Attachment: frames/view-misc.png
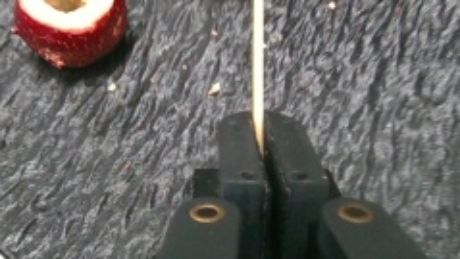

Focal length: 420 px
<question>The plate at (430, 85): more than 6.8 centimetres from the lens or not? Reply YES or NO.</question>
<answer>YES</answer>
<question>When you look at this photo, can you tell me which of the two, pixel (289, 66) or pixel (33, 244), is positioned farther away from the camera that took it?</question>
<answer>pixel (289, 66)</answer>
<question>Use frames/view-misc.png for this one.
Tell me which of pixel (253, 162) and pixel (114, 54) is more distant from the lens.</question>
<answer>pixel (114, 54)</answer>
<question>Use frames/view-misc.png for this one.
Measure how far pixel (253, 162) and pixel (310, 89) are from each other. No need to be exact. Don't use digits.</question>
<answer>five centimetres</answer>
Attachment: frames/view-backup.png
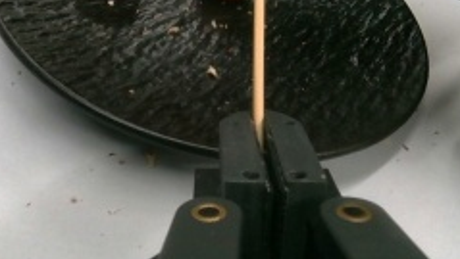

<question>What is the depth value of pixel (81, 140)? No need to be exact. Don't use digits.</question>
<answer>fifteen centimetres</answer>
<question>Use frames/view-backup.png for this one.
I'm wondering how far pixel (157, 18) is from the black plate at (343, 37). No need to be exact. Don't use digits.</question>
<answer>ten centimetres</answer>
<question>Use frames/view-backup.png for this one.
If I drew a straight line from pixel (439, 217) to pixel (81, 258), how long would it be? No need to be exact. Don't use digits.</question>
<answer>fourteen centimetres</answer>
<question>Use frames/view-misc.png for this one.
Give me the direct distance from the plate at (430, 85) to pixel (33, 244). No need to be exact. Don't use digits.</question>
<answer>twelve centimetres</answer>
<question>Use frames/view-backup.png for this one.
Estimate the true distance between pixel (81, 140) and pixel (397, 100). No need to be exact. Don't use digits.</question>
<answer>thirteen centimetres</answer>
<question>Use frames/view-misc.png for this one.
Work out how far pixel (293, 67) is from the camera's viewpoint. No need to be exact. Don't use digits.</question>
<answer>thirteen centimetres</answer>
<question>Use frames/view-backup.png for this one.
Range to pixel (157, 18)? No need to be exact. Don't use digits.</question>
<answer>nineteen centimetres</answer>
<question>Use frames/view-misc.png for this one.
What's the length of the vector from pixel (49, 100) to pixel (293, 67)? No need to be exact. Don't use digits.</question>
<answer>eight centimetres</answer>
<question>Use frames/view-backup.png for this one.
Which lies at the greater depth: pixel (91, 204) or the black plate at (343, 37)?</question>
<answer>the black plate at (343, 37)</answer>
